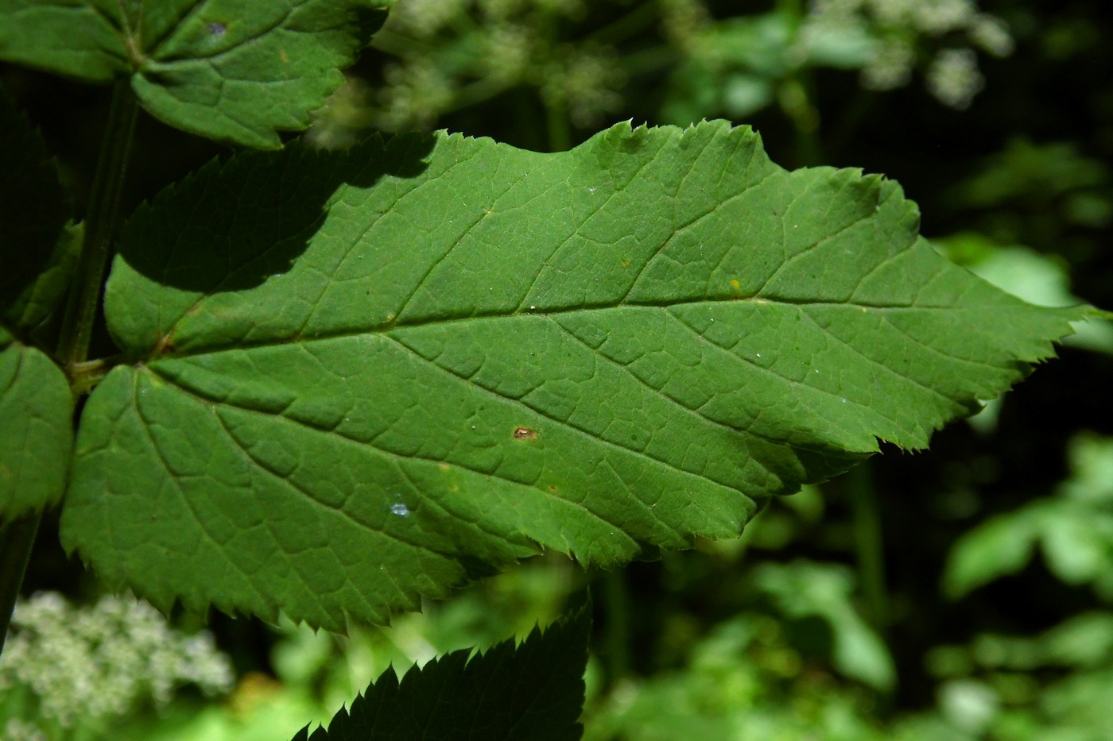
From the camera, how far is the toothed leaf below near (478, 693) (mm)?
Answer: 152 mm.
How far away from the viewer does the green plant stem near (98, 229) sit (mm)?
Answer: 149 mm.
